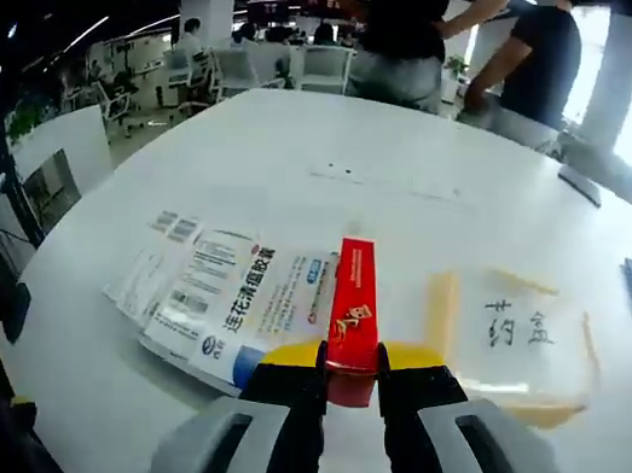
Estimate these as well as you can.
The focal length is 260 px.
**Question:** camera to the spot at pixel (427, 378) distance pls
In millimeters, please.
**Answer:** Estimated at 75 mm.

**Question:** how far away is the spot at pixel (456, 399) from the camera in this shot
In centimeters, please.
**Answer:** The spot at pixel (456, 399) sits about 6 cm away.

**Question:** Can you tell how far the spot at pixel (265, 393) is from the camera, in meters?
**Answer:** Depth: 0.07 m.

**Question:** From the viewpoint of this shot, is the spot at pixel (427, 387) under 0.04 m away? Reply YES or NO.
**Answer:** NO.

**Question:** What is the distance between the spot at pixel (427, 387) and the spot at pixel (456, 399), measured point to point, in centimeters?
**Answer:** Straight line: 1 cm.

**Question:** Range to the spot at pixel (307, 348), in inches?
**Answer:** 4 in from the camera.

